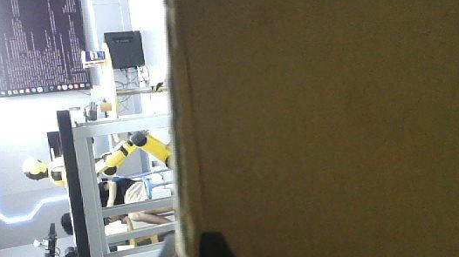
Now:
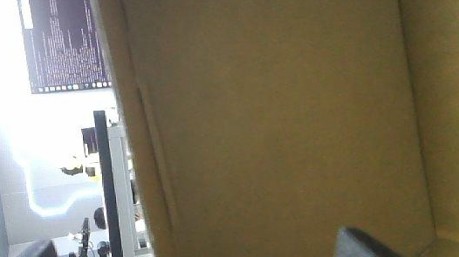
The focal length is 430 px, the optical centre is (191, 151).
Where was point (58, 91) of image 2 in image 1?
[21, 94]
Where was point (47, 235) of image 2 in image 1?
[13, 243]
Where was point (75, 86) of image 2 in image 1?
[39, 89]
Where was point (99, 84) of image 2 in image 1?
[64, 87]
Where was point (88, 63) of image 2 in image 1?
[53, 65]
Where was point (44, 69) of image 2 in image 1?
[6, 72]
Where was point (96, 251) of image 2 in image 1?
out of view
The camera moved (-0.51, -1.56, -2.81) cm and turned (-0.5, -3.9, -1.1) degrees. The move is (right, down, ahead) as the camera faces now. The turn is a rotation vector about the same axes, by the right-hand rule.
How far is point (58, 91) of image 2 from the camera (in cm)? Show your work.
In image 1: (21, 94)
Lens distortion: small
Corrected for the turn = (21, 94) rotated by (0.5, 3.9, 1.1) degrees = (55, 89)
Disparity in x = 55 - 58 = -3 px, too small to triangulate
Estimated depth ≈ 406.4 cm
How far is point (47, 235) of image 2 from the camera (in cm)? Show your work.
In image 1: (13, 243)
Lens distortion: small
Corrected for the turn = (13, 243) rotated by (0.5, 3.9, 1.1) degrees = (45, 234)
Disparity in x = 45 - 47 = -2 px, too small to triangulate
Estimated depth ≈ 415.3 cm
